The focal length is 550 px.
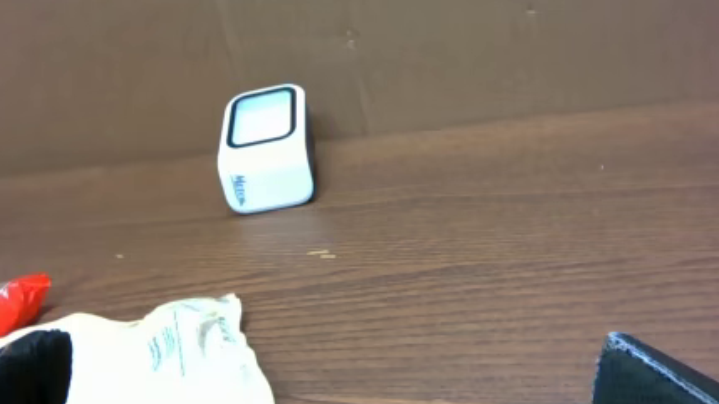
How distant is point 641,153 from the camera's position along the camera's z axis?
1.631 ft

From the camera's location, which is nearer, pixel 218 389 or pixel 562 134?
pixel 218 389

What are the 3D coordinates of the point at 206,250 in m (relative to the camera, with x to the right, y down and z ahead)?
(-0.142, 0.045, 0.503)

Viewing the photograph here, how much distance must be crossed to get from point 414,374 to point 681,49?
435 mm

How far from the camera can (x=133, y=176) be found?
0.702 m

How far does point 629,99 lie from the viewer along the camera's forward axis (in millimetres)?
578

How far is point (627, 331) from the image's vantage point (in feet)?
1.088

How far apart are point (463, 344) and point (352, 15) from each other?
386 millimetres

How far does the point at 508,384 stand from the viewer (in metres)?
0.316

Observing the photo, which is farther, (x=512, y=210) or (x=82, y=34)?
(x=82, y=34)

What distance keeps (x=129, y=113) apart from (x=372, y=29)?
365 mm

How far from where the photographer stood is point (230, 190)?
20.95 inches

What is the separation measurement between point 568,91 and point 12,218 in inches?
26.78

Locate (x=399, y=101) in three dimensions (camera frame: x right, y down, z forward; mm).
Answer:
(46, -118, 631)

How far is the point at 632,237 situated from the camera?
40.3 cm

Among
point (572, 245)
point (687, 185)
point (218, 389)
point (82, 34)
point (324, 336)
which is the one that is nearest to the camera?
point (218, 389)

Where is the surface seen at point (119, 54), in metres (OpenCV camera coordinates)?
(-0.314, -0.193, 0.680)

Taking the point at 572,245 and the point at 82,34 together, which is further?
the point at 82,34

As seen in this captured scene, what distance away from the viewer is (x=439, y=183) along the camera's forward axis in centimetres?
52.2

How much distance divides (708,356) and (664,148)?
0.809ft

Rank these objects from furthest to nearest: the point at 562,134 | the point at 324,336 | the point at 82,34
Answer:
the point at 82,34 > the point at 562,134 > the point at 324,336

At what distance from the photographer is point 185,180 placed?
2.148ft

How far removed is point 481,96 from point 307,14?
216mm
